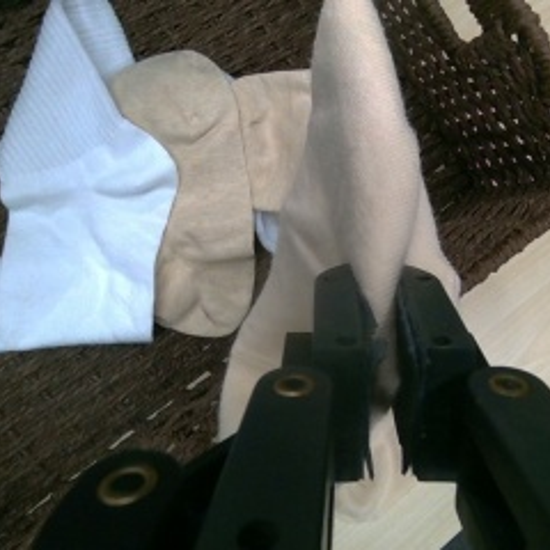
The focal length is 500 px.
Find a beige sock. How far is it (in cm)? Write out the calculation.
Pixel: (173, 90)
Opposite edges: (166, 53), (219, 335)
Size in the image = √((219 - 166)² + (335 - 53)²) = 287 px
Physical size ≈ 15.6 cm
Depth = focal length × physical size / size in the image = 500 × 15.6 / 287 = 27.2 cm
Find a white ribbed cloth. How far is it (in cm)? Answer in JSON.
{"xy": [88, 173], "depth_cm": 25.9}
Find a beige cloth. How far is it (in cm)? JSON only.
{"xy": [356, 216], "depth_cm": 10.4}
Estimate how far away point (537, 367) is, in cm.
37.3
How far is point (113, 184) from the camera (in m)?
0.263
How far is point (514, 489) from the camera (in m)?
0.057
